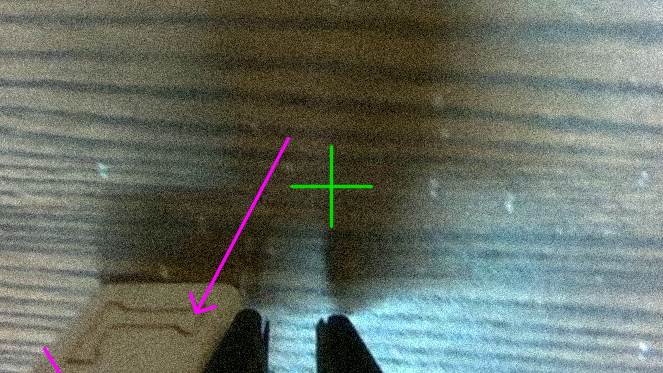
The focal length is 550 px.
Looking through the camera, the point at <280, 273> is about 10.5 cm away.
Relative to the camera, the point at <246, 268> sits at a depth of 10.5 cm.
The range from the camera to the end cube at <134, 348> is 9.4 cm.
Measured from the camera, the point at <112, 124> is 9.5 cm away.
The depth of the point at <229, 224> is 10.2 cm.
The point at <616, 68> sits 8.4 cm from the camera.
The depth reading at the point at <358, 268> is 10.3 cm.
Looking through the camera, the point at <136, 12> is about 8.6 cm away.
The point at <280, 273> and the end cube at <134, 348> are 2.8 cm apart.
